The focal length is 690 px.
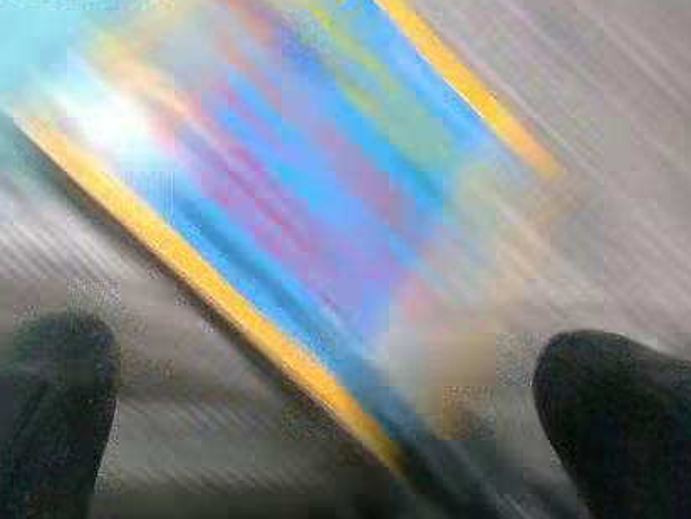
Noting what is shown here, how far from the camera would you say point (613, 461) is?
0.085 m

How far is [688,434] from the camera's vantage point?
0.074 m

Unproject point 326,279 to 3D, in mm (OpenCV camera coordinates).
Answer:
(-7, 8, 253)

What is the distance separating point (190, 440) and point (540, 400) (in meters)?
0.177

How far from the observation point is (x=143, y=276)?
214mm

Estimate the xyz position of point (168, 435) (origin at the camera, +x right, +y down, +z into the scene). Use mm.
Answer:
(-65, 65, 244)

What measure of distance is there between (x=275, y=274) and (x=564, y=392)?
0.503 feet

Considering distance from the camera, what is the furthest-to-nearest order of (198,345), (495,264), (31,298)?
(495,264) > (198,345) > (31,298)

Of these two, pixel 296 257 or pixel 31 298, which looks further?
pixel 296 257

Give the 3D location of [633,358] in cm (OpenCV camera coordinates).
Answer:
(3.6, 1.3, 8.9)

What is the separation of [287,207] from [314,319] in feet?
0.147

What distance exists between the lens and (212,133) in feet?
0.823

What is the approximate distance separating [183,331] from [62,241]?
0.048 m

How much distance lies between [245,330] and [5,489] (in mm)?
171

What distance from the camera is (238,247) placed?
0.771ft

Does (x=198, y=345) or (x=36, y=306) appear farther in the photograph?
(x=198, y=345)

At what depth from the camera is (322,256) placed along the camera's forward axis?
0.257m

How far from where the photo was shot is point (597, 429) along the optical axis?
0.089 meters

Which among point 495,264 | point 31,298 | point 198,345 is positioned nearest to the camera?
point 31,298

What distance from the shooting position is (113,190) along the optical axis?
0.707ft

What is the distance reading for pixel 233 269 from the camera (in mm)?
230
